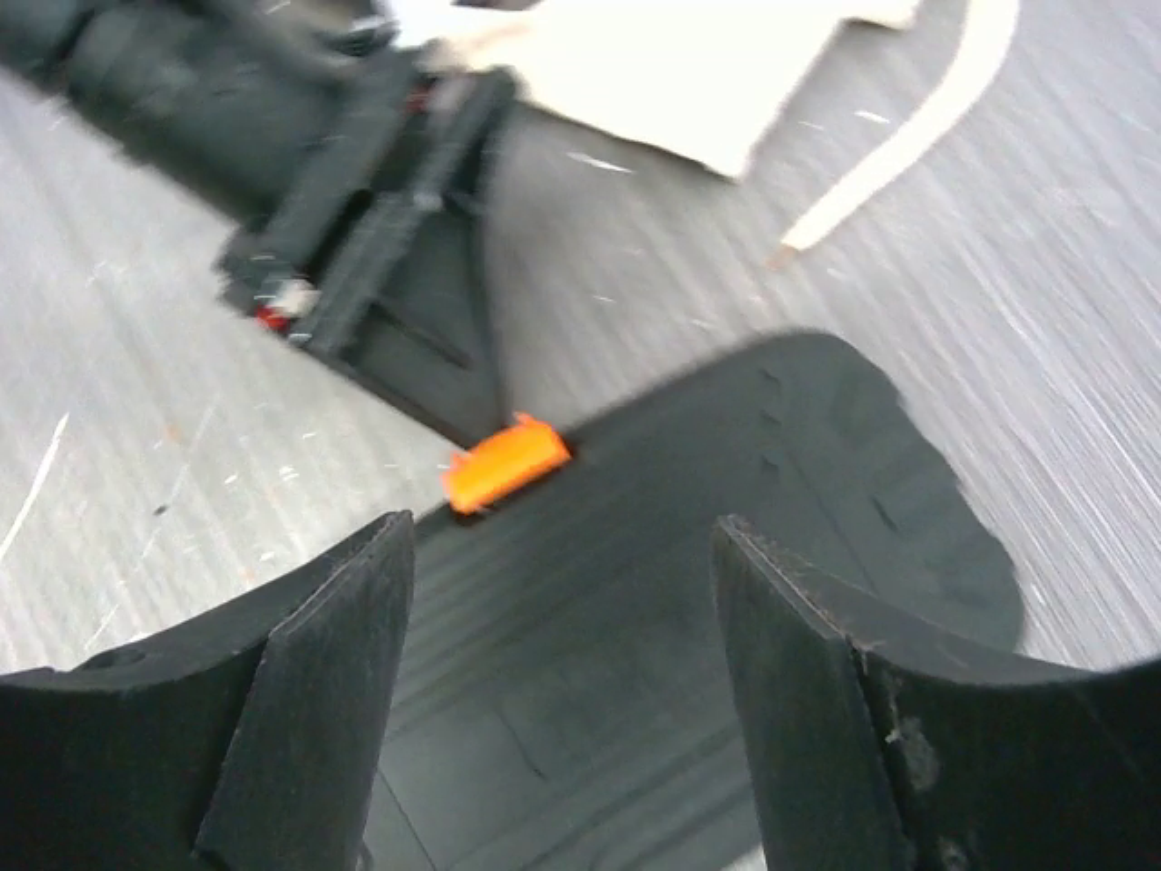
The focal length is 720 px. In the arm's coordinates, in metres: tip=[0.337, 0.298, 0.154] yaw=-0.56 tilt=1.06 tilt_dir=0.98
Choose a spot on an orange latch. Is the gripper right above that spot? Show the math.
Orange latch: pixel (521, 452)
Going straight down, the gripper lands at: (552, 543)
Error right in the picture ≈ -0.009 m
Error up in the picture ≈ 0.028 m
Picture right, in the arm's axes = (cos(yaw), sin(yaw)) = (cos(-0.56), sin(-0.56)) = (0.847, -0.531)
Picture up, in the arm's axes = (-sin(yaw), cos(yaw)) = (0.531, 0.847)
Move = error right × picture right + error up × picture up = -0.009 × (0.847, -0.531) + 0.028 × (0.531, 0.847) = (0.007, 0.028) m
Goal = tip + move = (0.337, 0.298) + (0.007, 0.028) = (0.344, 0.326) m
Distance to move = √(0.007² + 0.028²) = 0.029 m
Lined up (within 0.02 m)? 0.029 ≥ 0.02, so no
